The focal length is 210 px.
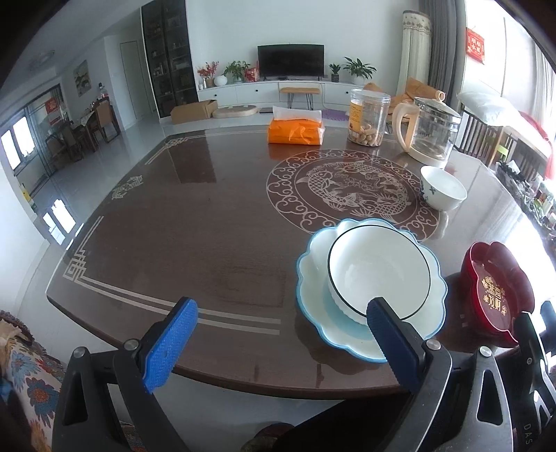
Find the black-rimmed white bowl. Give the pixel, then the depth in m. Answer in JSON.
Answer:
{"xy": [378, 271], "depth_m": 0.211}

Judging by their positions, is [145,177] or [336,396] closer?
[336,396]

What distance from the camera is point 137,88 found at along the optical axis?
268.7 cm

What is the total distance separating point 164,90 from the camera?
2331 mm

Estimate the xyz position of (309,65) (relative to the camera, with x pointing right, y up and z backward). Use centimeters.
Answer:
(36.5, 224.4, -208.3)

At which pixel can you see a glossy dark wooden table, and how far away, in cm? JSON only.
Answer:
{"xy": [208, 236], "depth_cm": 32.4}

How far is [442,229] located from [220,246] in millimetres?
391

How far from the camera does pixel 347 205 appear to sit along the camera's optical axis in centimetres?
36.0

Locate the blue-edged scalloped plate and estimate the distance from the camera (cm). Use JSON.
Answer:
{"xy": [312, 278], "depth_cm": 21.3}

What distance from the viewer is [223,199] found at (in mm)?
386

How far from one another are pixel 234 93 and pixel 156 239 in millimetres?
2865

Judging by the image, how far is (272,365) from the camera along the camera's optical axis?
19.8 centimetres

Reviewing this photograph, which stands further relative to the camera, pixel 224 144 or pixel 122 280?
pixel 224 144

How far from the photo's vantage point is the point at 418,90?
1.546 metres

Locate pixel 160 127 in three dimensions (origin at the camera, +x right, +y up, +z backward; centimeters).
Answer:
(-185.3, 170.9, -257.5)

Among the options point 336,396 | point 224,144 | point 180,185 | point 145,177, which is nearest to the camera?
point 336,396

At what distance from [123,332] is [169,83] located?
352.6 centimetres

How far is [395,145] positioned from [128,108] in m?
4.682

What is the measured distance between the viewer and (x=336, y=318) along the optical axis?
0.612 feet

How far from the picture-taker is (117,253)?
12.05 inches

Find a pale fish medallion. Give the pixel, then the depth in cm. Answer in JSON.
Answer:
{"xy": [347, 188], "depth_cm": 39.4}
